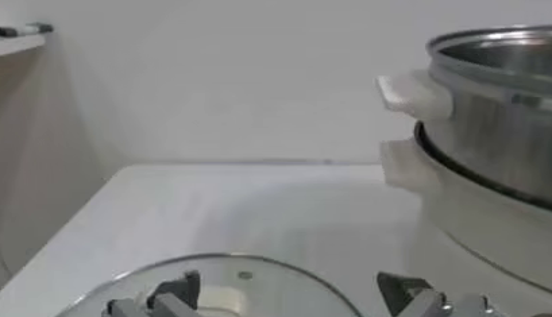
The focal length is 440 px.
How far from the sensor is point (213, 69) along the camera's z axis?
2.168 feet

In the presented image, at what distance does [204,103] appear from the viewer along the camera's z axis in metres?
0.681

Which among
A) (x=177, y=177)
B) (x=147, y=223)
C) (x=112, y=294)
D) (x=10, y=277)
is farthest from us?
(x=10, y=277)

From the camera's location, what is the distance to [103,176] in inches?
28.98

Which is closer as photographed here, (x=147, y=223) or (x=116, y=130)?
(x=147, y=223)

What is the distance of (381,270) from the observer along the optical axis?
1.451ft

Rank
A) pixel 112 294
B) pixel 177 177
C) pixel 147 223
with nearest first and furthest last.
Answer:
pixel 112 294 < pixel 147 223 < pixel 177 177

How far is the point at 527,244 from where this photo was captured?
0.261 m

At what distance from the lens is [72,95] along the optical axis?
0.690 metres

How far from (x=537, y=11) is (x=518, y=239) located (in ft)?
1.498

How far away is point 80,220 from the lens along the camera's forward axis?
1.807ft

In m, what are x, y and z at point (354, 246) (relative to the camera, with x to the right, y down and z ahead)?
(0.085, 0.096, 0.483)

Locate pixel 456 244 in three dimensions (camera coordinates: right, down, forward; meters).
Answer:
(0.126, 0.061, 0.310)

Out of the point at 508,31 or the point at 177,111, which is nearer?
the point at 508,31

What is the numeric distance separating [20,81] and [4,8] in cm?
10.7

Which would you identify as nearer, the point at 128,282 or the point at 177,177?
the point at 128,282

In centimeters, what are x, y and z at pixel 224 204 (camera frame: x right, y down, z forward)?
(-6.8, 6.1, 58.0)

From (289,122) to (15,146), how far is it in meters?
0.459

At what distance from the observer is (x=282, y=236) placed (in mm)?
506

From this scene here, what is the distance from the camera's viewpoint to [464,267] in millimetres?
306

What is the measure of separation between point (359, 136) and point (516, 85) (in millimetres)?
437

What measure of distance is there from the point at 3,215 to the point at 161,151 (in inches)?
13.06

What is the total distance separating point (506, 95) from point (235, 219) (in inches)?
14.27
